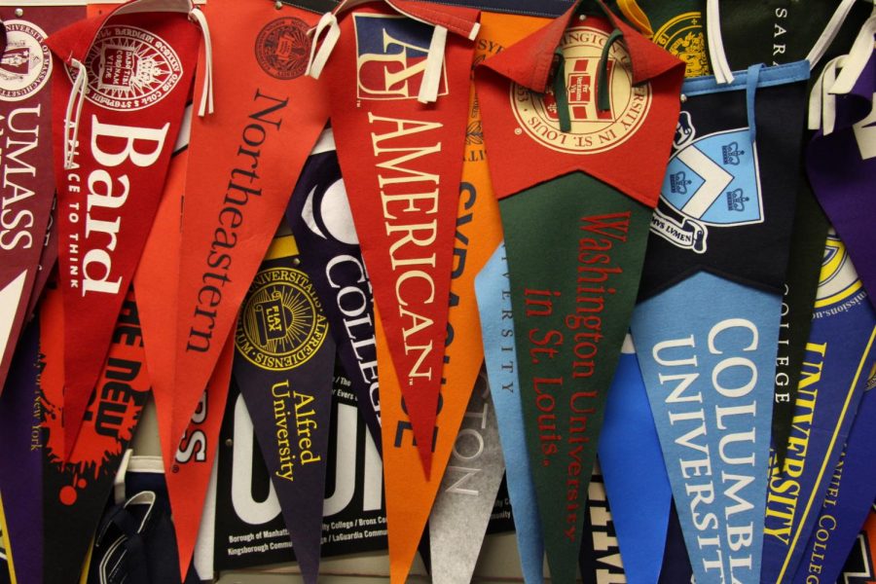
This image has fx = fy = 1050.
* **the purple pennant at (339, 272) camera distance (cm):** 143
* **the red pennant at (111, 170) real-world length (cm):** 60
